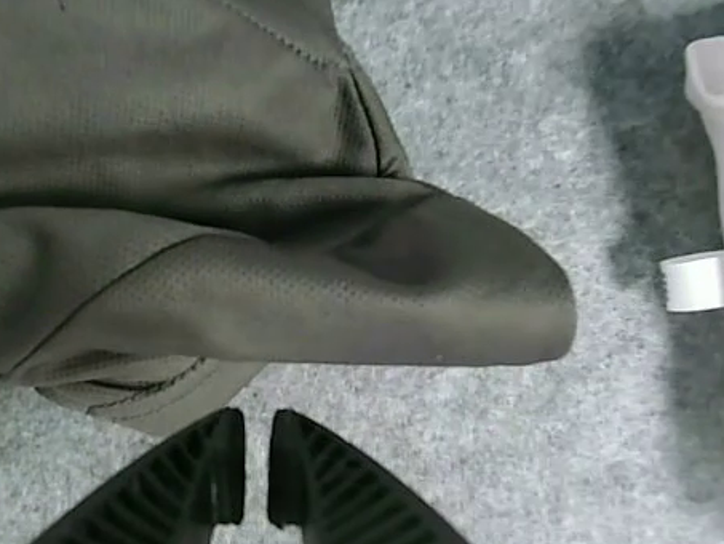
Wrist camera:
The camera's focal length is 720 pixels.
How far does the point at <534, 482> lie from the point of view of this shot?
20.0 centimetres
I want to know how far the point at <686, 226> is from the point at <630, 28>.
5.4 centimetres
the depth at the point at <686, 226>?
20.4 centimetres
